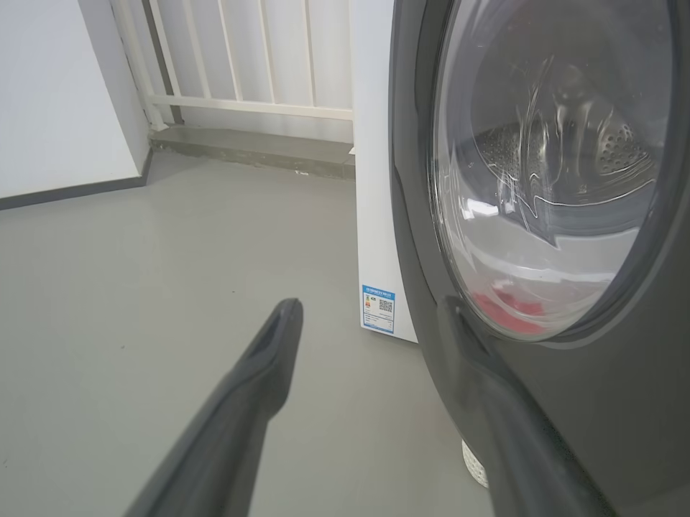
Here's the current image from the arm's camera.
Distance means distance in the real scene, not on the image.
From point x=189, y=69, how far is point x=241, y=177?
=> 49.2 cm
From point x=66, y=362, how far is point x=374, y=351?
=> 60.5 cm
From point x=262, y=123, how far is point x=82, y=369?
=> 112.0 cm
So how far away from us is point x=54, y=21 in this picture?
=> 113.2 cm
